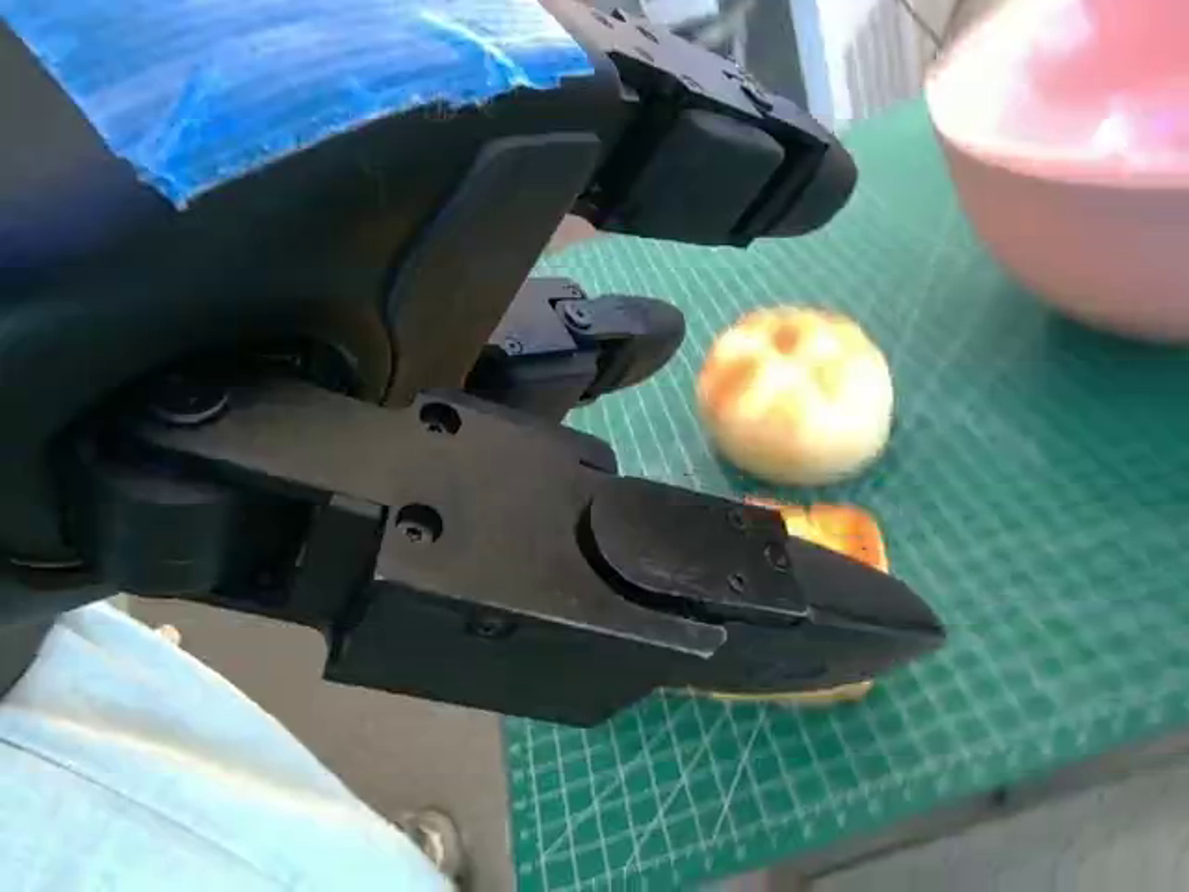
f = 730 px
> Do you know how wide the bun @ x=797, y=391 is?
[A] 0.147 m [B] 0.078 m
B
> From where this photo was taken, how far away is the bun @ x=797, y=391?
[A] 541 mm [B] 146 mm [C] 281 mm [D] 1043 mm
C
